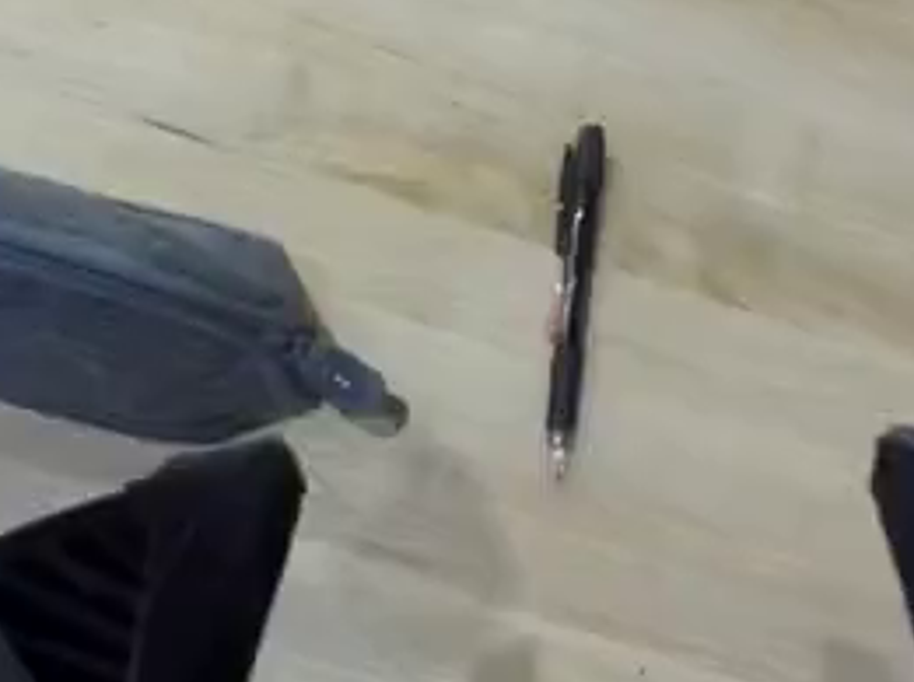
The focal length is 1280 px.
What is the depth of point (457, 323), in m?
0.49
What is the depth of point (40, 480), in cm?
45.9
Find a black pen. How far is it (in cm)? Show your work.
Pixel: (583, 180)
Endpoints: (554, 480), (586, 129)
Apparent span = sqrt((586 - 554)**2 + (480 - 129)**2) = 352 px
Physical span ~ 14.0 cm
Distance from the camera = focal length * physical span / apparent span = 1280 * 14.0 / 352 = 50.9 cm
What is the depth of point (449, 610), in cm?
45.5
